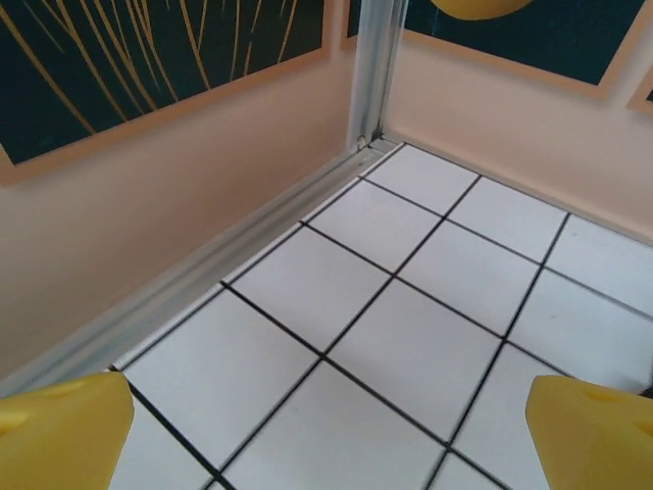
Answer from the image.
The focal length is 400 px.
point (309, 394) depth from viewpoint: 26.9 cm.
how much farther point (488, 253) is than point (497, 396): 9.8 cm.
point (609, 182) depth from viewpoint: 41.7 cm.
farther object (point (160, 447) | point (288, 139)): Point (288, 139).
sensor-to-point (362, 91) distance: 50.1 cm.
